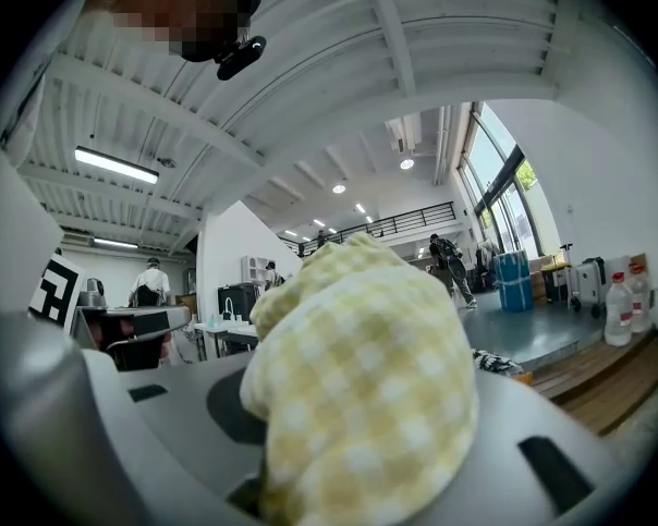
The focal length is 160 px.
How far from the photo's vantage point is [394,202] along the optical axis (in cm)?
668.8

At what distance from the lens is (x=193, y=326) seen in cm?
221.8

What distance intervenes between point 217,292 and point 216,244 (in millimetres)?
899

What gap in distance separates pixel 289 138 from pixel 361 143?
4658 millimetres

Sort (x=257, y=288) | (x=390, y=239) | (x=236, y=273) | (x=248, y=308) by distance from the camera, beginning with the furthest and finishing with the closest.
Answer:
(x=390, y=239) > (x=236, y=273) > (x=257, y=288) > (x=248, y=308)

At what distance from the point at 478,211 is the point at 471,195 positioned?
0.73 meters

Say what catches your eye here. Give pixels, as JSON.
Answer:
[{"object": "yellow checked cloth", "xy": [363, 388]}]

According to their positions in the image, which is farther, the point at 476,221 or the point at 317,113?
the point at 476,221

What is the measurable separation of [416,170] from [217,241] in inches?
307.78

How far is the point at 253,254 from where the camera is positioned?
14.949 ft

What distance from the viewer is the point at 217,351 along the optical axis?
1.58 metres

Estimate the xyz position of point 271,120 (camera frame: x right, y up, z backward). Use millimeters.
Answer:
(-666, 1639, -1477)

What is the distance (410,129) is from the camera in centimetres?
421.4

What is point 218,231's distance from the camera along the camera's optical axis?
2831mm

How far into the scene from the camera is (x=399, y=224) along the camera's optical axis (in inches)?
266.30

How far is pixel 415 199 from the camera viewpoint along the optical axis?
6.32 metres

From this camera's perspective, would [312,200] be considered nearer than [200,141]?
No

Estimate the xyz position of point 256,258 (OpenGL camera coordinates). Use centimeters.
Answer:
(-205.4, 12.3, -443.4)
